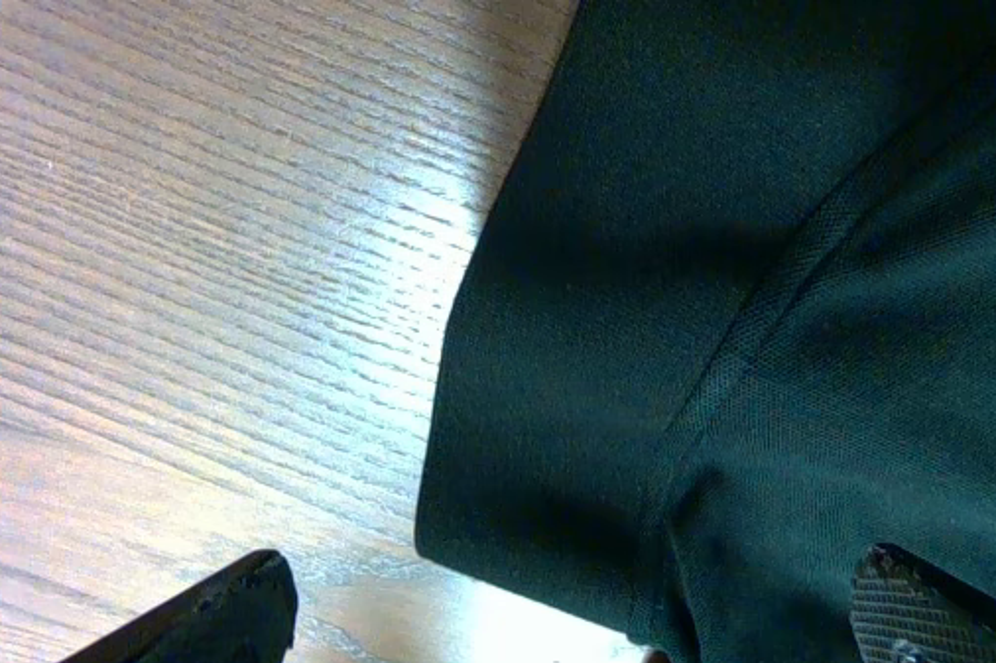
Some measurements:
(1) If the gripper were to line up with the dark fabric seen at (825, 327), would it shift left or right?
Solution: Right
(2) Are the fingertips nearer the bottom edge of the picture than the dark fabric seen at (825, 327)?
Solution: Yes
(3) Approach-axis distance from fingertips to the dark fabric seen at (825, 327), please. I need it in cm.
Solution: 6.7 centimetres
